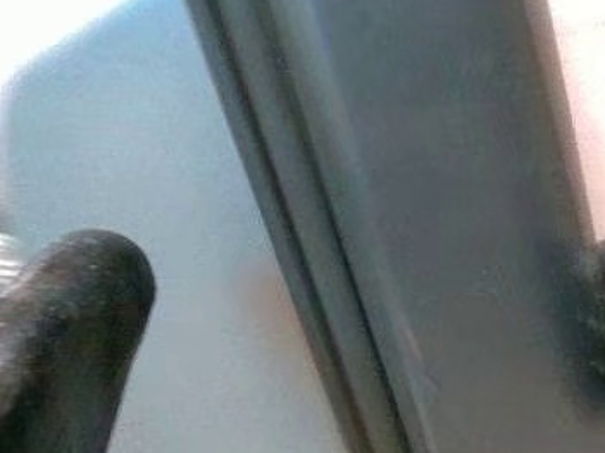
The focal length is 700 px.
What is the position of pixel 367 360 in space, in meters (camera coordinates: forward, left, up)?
(0.090, -0.009, -0.018)

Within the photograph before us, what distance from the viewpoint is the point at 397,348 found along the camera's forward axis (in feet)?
0.291

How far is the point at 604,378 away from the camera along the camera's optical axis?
0.312ft

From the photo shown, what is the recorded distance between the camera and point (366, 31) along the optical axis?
0.082 meters

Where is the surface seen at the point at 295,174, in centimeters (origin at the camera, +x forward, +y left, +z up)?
(8.1, 0.1, 0.6)

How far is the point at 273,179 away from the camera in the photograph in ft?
0.267

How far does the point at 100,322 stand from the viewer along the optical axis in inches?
2.83

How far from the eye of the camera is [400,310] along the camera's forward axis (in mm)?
89

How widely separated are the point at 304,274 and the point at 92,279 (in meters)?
0.027

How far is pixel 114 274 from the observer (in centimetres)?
7.2

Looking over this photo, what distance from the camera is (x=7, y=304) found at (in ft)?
0.216

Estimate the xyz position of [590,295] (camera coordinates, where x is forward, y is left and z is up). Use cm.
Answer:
(10.0, -4.3, -1.0)

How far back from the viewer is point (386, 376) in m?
0.090
